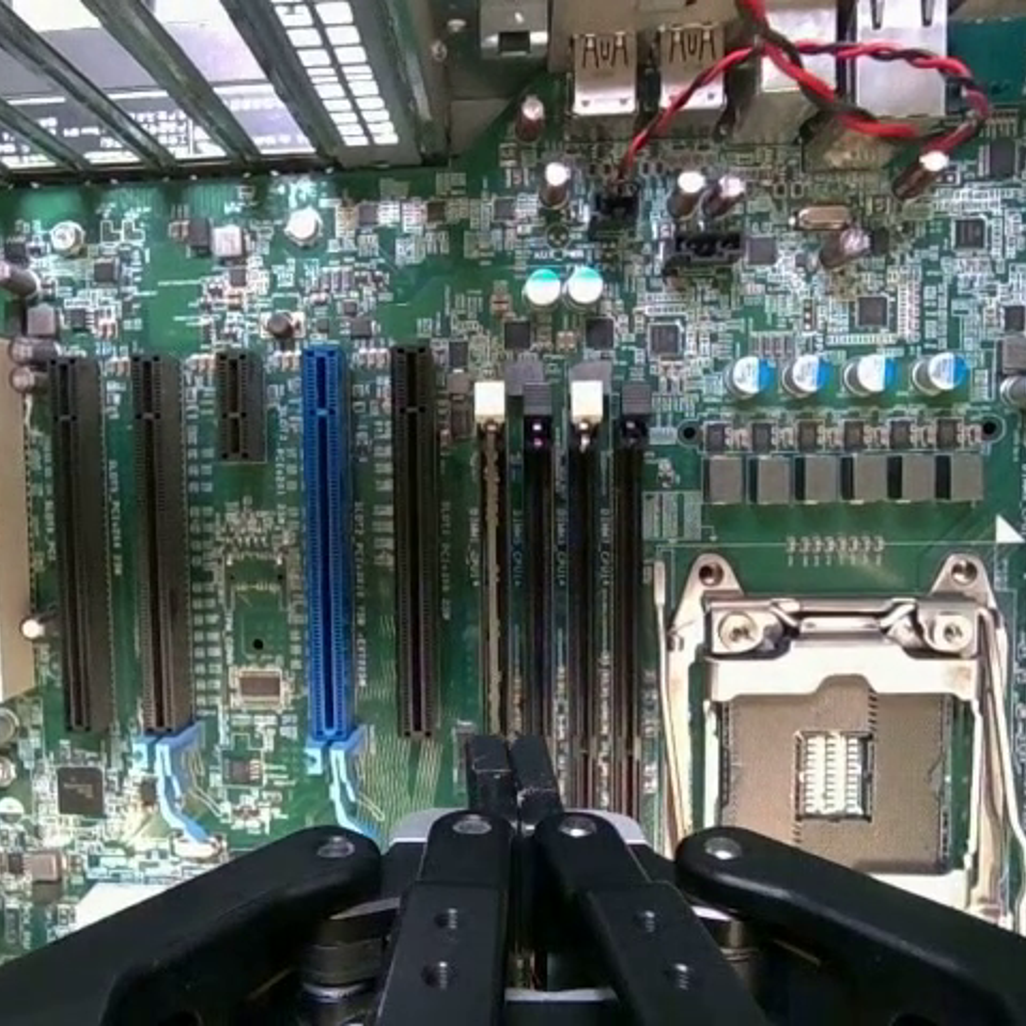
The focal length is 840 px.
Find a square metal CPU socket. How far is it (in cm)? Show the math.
Pixel: (832, 738)
Edges: (667, 737), (1007, 737)
Size in the image = 1007 - 667 = 340 px
Real size ≈ 7.4 cm
Depth = focal length · real size / size in the image = 840 · 7.4 / 340 = 18.3 cm
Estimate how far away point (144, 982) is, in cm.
7.8
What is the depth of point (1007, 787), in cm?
18.5
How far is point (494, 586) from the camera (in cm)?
19.4
